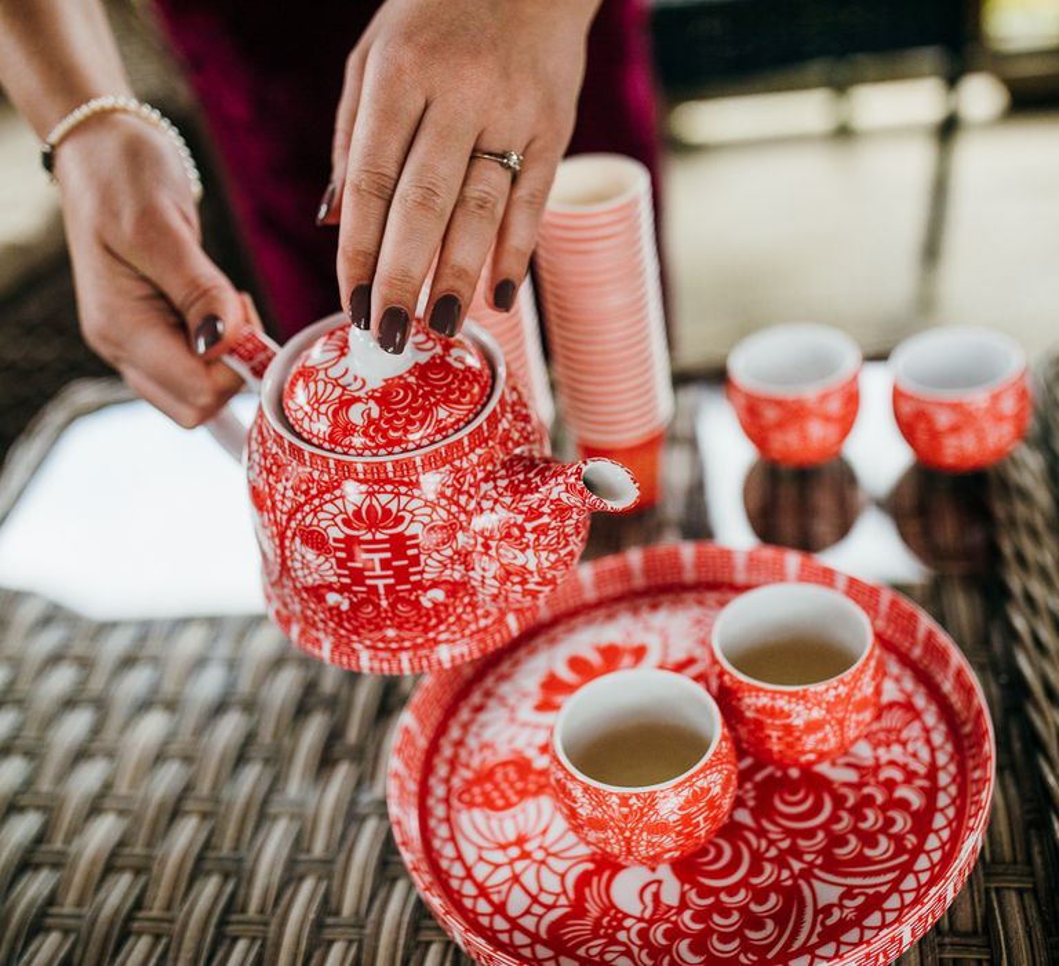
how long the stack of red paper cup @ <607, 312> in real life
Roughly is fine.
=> Roughly 6 in
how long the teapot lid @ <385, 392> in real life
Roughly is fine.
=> Roughly 3 in
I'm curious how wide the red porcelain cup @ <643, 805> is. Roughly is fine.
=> Roughly 3 in
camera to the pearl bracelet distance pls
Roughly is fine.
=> Roughly 28 in
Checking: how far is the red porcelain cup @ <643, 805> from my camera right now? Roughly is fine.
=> Roughly 22 in
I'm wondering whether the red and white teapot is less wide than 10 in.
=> Yes
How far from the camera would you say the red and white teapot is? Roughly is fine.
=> Roughly 22 in
